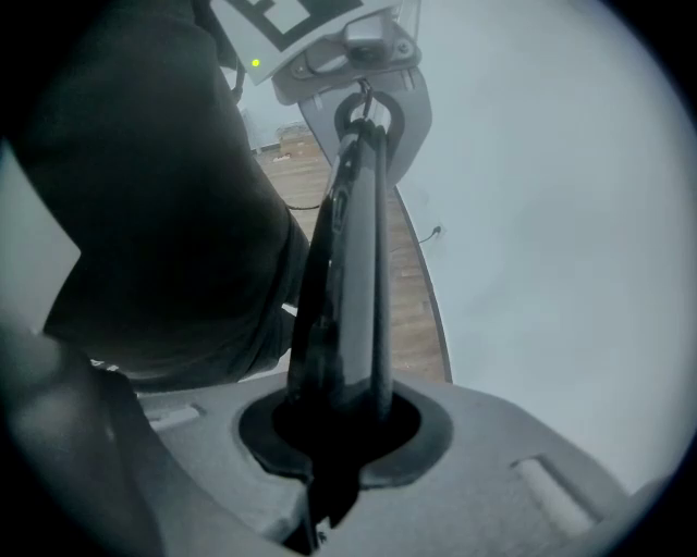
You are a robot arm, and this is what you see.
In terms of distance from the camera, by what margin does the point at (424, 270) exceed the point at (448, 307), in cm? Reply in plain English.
The point at (424, 270) sits deeper in the scene than the point at (448, 307), by 25.5 cm.
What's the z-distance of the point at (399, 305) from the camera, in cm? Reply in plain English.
The z-distance from the camera to the point at (399, 305) is 105.4 cm.
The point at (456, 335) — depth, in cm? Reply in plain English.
Looking through the camera, the point at (456, 335) is about 79.9 cm away.
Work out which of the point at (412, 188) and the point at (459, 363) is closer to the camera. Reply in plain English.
The point at (412, 188) and the point at (459, 363) differ in depth, and the closer of them is the point at (459, 363).
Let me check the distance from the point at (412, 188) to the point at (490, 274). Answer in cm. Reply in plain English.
The real-world distance between the point at (412, 188) and the point at (490, 274) is approximately 97.4 cm.
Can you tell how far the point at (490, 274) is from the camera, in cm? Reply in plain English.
The point at (490, 274) appears at a camera distance of 57.1 cm.
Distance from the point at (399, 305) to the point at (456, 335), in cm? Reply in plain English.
A straight line from the point at (456, 335) to the point at (399, 305) would be 39.8 cm long.
